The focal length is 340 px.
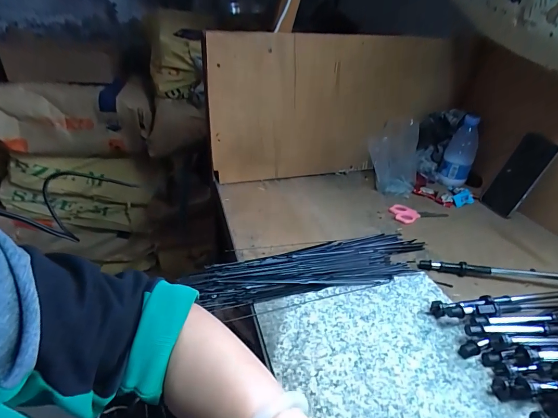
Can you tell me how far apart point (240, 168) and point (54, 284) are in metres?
0.553

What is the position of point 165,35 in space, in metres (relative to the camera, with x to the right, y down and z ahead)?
(-0.353, -0.541, 1.050)

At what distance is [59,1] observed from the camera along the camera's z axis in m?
1.195

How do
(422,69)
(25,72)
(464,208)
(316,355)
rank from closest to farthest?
(316,355) < (464,208) < (422,69) < (25,72)

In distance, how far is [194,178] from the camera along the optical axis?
109.0 cm

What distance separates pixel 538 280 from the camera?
0.490 meters

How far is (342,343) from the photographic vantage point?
1.248 feet

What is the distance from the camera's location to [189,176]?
109.5 cm

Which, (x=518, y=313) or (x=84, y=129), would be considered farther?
(x=84, y=129)

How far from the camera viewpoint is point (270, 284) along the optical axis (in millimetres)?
444

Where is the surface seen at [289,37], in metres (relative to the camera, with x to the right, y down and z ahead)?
(0.018, -0.282, 0.550)

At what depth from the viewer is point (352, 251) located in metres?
0.517

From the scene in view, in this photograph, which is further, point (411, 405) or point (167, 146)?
point (167, 146)

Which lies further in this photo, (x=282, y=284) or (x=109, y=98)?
(x=109, y=98)

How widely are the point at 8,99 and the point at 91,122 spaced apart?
214mm

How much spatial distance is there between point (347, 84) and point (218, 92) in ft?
0.820

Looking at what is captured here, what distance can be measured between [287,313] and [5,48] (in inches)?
60.10

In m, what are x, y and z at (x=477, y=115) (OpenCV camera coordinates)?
(0.428, -0.201, 0.713)

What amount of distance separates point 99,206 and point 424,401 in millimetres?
1151

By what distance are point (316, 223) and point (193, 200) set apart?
592mm

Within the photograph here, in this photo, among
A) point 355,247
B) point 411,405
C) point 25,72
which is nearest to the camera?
point 411,405

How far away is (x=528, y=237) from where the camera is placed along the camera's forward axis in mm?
606

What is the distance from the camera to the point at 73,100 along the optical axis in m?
1.004
